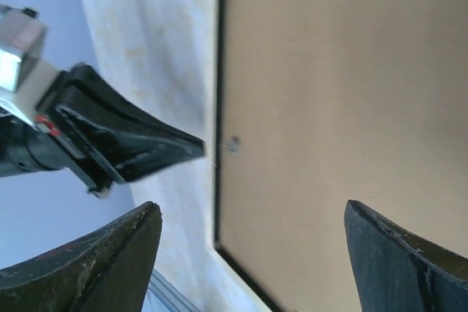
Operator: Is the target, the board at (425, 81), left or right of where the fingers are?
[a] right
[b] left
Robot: [a]
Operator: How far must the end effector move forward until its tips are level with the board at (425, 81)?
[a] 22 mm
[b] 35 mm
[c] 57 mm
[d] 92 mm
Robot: [c]
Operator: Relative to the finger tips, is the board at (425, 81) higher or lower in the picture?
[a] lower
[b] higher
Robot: [b]
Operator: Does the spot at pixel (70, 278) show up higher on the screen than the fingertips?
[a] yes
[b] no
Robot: [b]
